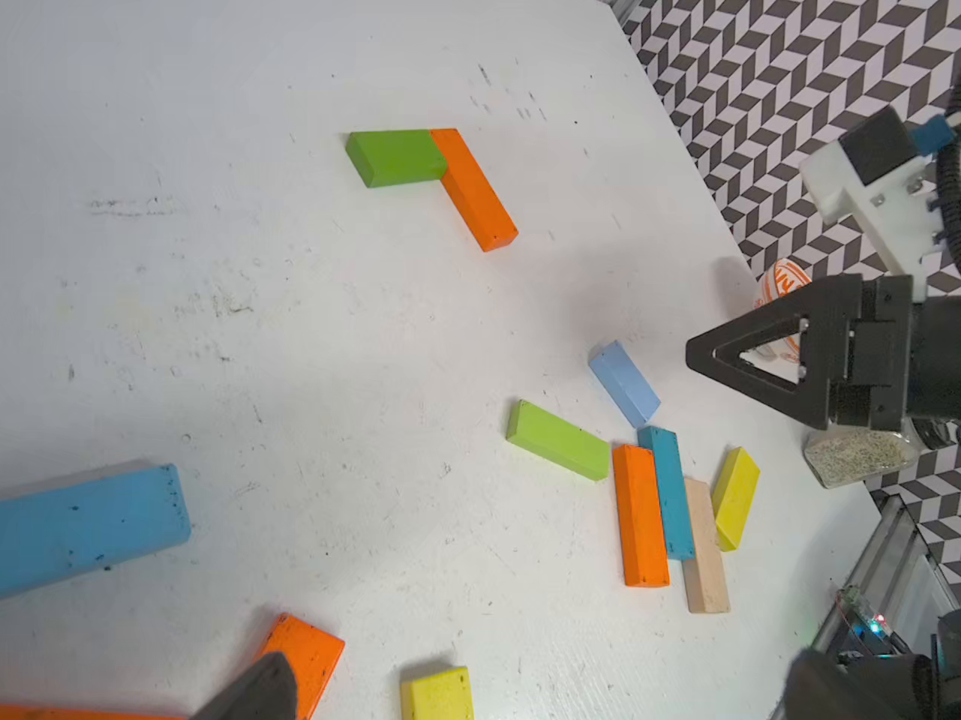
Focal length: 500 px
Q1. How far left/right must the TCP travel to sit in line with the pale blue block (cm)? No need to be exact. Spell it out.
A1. Right eight centimetres.

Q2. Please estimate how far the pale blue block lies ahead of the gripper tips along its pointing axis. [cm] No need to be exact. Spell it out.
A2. Twenty-eight centimetres.

